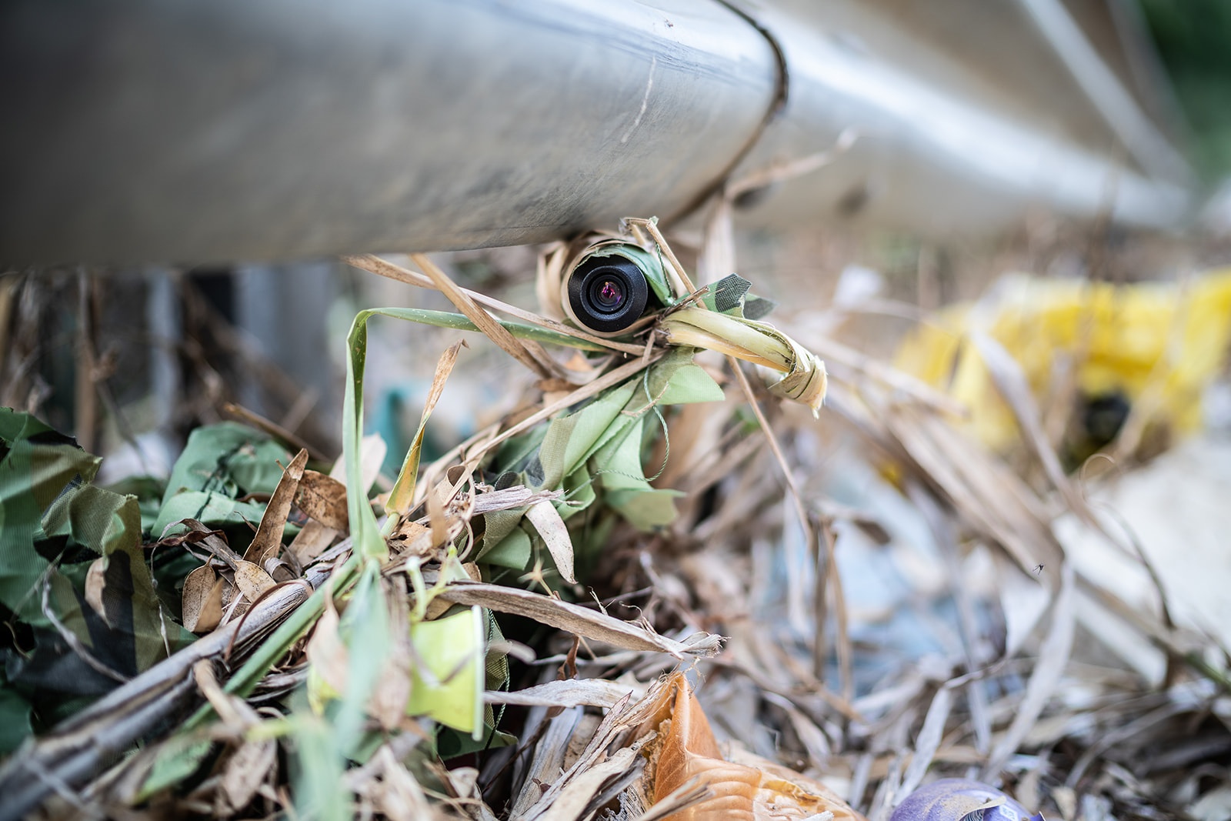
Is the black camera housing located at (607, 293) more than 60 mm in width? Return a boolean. false
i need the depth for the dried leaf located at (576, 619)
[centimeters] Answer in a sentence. From where the picture was taken, the dried leaf located at (576, 619) is about 26.0 cm away.
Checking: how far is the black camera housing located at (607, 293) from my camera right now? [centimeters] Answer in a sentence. Relative to the camera, the black camera housing located at (607, 293) sits at a depth of 28.4 cm.
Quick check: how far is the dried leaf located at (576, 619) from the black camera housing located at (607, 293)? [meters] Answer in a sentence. The dried leaf located at (576, 619) and the black camera housing located at (607, 293) are 0.100 m apart.
